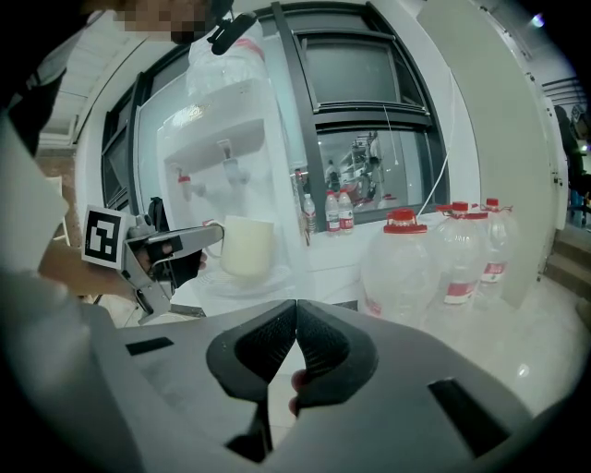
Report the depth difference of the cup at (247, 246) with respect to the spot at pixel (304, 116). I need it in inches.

about -17.9 inches

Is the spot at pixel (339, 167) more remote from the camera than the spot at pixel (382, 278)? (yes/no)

yes

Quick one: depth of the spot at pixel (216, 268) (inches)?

about 10.8 inches

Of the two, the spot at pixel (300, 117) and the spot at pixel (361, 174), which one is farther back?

the spot at pixel (361, 174)

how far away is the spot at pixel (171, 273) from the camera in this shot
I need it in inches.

about 6.8 inches

